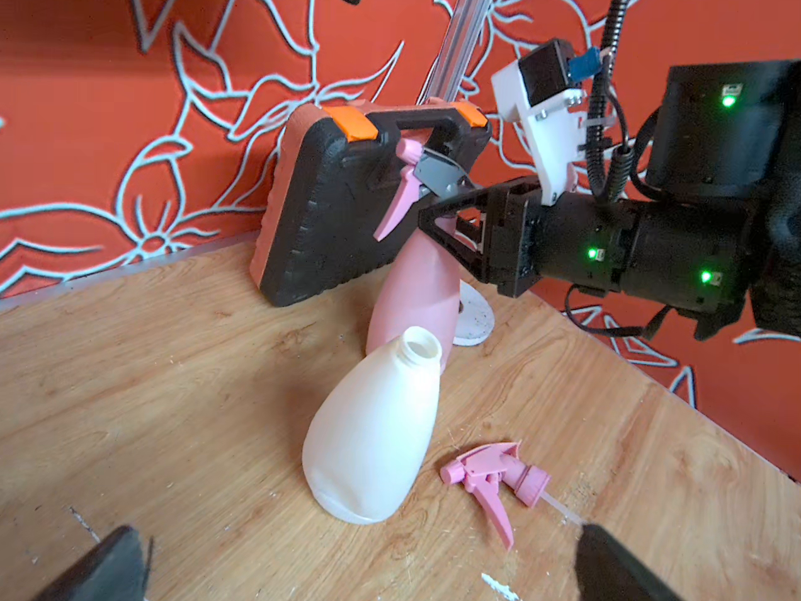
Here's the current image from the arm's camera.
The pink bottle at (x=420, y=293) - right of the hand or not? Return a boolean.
True
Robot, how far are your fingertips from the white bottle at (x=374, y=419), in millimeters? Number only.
159
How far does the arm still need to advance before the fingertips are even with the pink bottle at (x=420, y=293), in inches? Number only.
11.0
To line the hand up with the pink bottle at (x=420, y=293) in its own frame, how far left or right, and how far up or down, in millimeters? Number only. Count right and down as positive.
(52, 73)
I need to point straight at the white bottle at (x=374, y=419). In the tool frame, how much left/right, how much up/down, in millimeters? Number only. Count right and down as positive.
(7, 83)
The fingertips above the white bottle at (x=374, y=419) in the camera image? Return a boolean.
False
